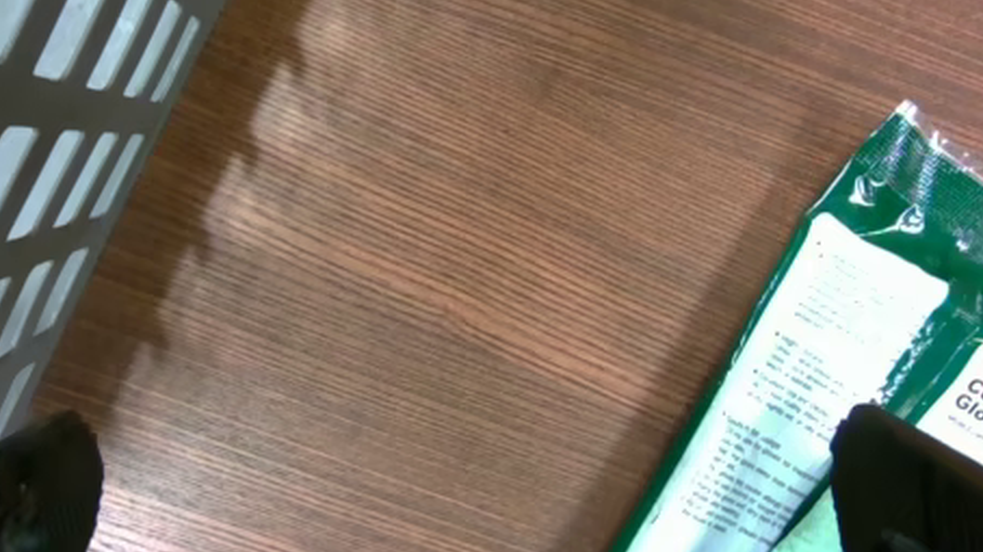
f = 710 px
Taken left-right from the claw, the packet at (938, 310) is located 16.5 centimetres right.
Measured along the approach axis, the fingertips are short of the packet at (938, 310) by 13.3 centimetres.
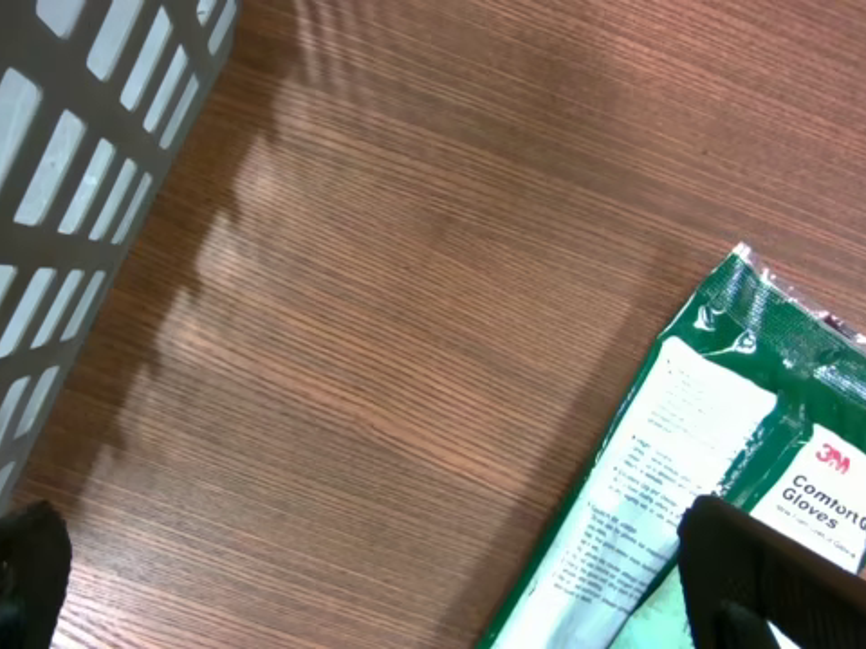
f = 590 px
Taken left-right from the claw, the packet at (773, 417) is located 16.8 centimetres right.
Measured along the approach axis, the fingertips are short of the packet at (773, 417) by 13.3 centimetres.
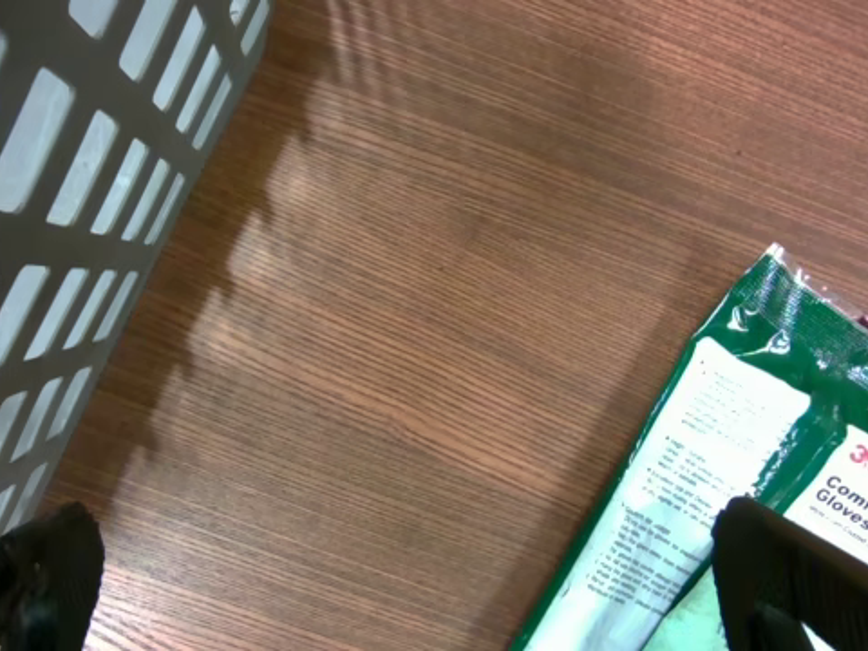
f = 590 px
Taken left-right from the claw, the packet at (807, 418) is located 16.8 centimetres right.
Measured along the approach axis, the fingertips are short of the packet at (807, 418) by 13.3 centimetres.
